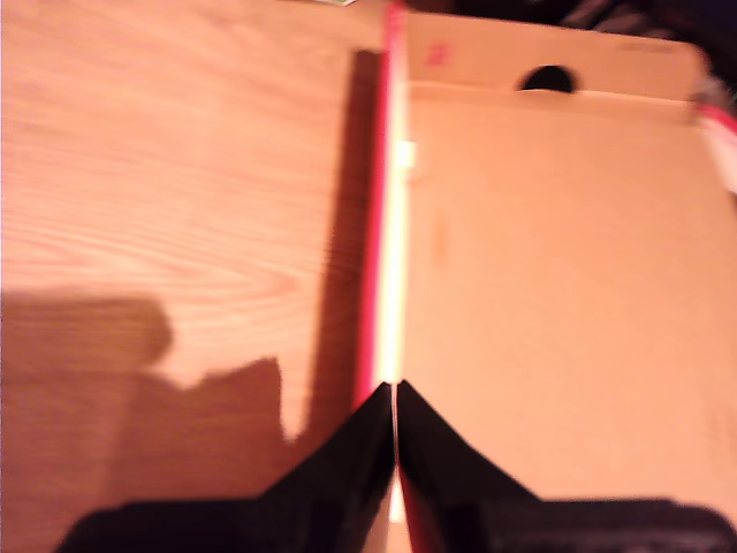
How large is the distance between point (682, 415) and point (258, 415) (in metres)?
0.197

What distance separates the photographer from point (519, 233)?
29.4 centimetres

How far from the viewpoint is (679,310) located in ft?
0.901

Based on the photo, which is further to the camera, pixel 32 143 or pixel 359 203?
pixel 359 203

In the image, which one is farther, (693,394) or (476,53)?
(476,53)

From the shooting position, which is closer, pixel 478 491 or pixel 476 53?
pixel 478 491

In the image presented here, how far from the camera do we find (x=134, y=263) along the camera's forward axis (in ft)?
0.783

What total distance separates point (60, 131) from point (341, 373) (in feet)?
0.577

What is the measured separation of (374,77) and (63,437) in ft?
0.924

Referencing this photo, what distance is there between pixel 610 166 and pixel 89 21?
1.005ft

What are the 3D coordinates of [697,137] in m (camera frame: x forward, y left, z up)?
(0.344, -0.207, 0.098)

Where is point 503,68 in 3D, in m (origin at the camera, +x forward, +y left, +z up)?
(0.349, -0.081, 0.146)

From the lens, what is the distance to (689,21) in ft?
1.171

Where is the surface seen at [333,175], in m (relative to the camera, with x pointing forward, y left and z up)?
(0.312, 0.029, 0.067)

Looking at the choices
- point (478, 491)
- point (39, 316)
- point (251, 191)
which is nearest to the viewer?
point (478, 491)

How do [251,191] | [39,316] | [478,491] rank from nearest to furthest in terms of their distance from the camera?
1. [478,491]
2. [39,316]
3. [251,191]

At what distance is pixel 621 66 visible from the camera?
34.5cm

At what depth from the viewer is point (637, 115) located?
35.2 centimetres

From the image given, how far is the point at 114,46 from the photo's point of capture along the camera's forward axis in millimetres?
273

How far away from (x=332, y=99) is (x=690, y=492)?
0.287 meters

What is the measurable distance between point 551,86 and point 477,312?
18.9cm

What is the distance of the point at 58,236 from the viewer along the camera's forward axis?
0.227 m

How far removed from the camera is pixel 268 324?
259 millimetres
